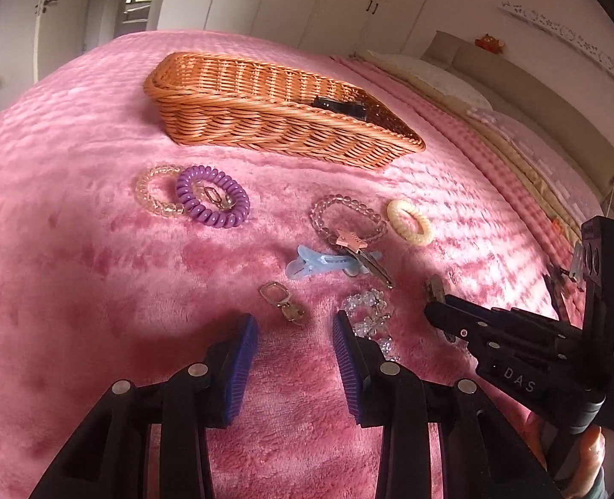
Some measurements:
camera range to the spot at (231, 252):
15 cm.
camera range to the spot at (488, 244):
30 cm.
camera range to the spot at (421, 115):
78 cm.
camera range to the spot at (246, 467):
8 cm.
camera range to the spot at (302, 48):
168 cm.
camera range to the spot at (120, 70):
30 cm.
